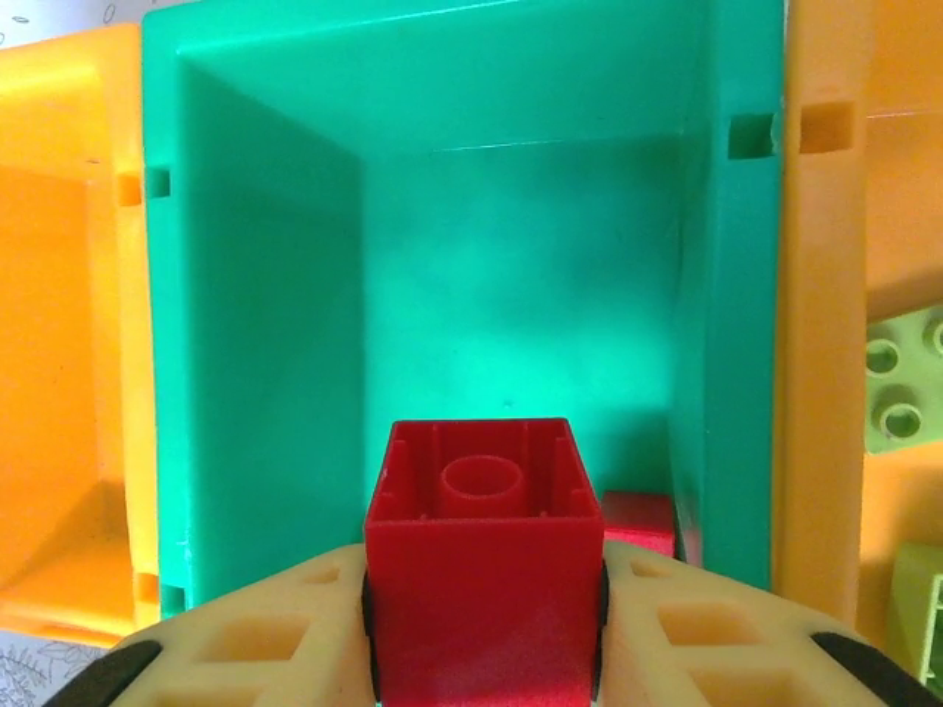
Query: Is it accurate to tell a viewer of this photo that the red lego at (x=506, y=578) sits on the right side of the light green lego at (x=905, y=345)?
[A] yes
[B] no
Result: B
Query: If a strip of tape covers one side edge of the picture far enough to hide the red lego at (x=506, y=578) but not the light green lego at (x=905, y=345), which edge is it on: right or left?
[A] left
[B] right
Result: A
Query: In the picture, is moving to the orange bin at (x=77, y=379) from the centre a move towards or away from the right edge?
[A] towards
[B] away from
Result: B
